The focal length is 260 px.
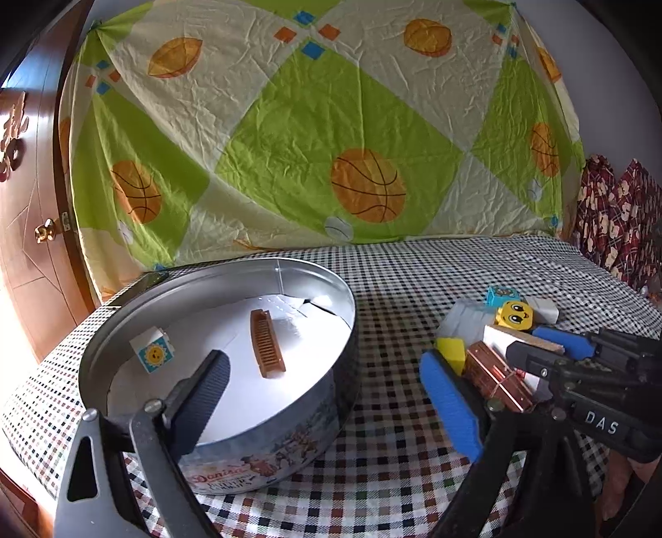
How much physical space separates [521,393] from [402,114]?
1.670ft

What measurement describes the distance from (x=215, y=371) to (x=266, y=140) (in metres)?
0.457

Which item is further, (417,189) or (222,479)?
(417,189)

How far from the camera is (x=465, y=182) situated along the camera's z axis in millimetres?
476

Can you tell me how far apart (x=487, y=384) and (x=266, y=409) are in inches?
6.52

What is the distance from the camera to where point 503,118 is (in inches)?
15.78

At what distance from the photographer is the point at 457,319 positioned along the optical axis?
23.1 centimetres

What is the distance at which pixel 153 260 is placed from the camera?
0.502m

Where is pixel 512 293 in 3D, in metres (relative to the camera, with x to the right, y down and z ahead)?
(0.228, 0.013, 0.245)

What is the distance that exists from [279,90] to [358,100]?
0.156 meters

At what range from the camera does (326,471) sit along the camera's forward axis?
13.0 cm

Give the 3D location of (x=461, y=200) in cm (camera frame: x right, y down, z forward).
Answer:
(31.5, -18.8, 49.7)

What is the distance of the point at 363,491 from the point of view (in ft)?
0.373

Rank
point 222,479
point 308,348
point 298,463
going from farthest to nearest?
point 308,348 > point 298,463 > point 222,479

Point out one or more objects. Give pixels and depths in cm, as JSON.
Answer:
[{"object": "round silver metal cookie tin", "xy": [289, 414], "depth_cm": 10.8}, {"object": "brown ridged plastic comb", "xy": [266, 349], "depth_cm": 22.3}, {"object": "shiny copper-coloured ribbed bar", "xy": [496, 374], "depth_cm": 13.6}]

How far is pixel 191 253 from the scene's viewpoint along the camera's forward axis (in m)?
0.509

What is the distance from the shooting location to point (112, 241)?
0.480 meters

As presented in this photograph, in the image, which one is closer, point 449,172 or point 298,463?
point 298,463
